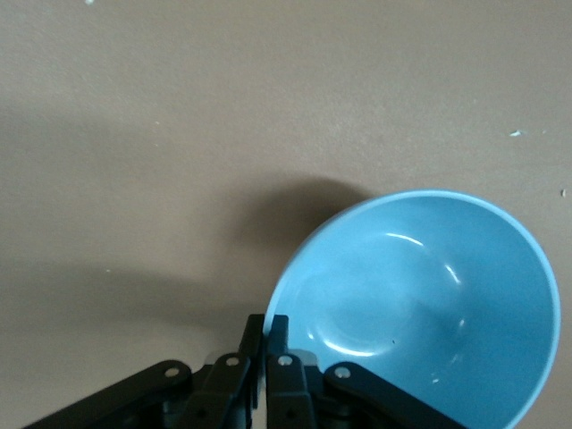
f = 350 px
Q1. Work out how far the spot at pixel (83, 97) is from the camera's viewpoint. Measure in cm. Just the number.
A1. 15.9

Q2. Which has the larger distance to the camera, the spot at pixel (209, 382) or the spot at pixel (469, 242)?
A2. spot at pixel (469, 242)

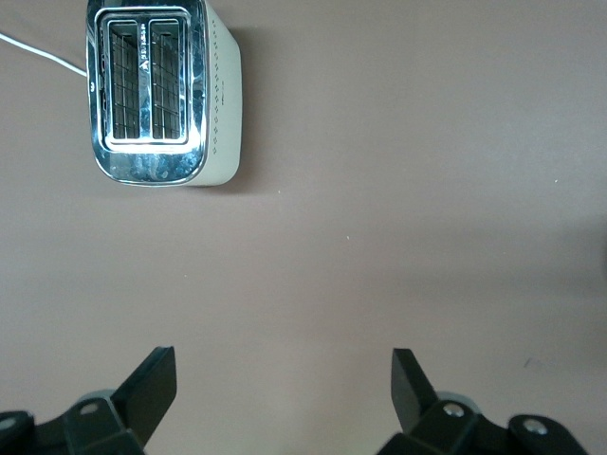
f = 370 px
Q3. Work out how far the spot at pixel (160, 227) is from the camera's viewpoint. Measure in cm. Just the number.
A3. 65.4

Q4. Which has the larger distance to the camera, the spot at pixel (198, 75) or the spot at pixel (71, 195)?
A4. spot at pixel (71, 195)

